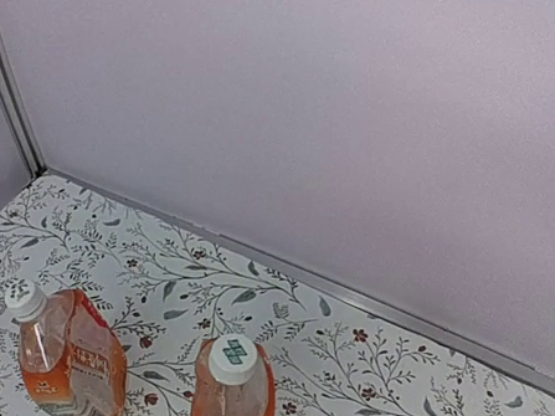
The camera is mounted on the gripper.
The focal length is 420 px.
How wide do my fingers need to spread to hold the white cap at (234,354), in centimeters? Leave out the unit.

3.0

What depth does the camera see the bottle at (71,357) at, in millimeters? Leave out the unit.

339

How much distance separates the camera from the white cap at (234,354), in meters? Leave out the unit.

0.260

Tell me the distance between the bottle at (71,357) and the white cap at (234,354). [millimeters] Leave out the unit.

159

